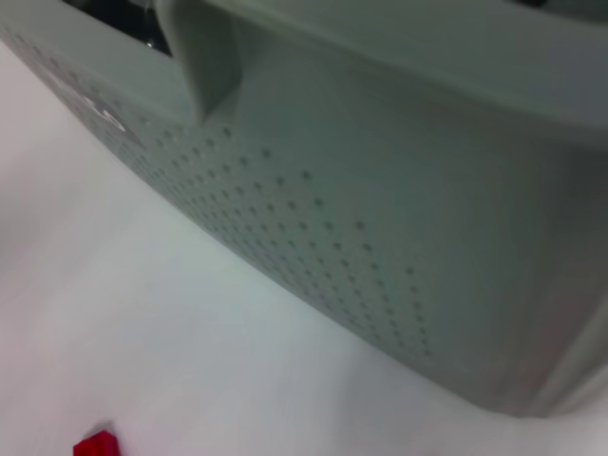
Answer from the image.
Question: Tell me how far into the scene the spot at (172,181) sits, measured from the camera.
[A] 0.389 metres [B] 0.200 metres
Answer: B

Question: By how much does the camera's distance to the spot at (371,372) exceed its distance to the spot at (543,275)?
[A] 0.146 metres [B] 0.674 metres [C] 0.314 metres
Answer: A

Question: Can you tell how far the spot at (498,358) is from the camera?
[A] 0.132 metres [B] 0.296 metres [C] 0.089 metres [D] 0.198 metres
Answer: A

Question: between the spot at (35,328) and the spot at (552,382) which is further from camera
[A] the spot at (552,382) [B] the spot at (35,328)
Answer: B

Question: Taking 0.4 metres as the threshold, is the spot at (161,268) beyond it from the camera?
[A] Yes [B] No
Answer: B

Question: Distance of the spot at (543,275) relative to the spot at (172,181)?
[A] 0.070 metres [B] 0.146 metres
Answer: B

